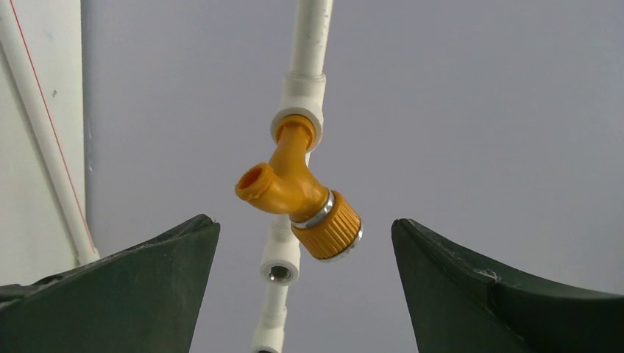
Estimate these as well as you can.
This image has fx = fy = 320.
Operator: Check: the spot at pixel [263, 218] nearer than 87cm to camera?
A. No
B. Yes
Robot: B. Yes
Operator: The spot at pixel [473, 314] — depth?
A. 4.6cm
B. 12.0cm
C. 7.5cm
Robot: C. 7.5cm
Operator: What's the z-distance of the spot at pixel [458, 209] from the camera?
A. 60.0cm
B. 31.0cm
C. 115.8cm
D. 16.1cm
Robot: A. 60.0cm
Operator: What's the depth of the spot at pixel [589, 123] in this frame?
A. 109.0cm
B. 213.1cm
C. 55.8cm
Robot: C. 55.8cm
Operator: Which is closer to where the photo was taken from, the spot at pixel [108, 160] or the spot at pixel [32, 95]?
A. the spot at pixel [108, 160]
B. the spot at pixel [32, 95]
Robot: B. the spot at pixel [32, 95]
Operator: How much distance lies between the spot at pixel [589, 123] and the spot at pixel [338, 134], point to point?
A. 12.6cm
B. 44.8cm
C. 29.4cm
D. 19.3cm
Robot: B. 44.8cm
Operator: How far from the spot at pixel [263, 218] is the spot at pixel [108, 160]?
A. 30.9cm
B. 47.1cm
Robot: A. 30.9cm
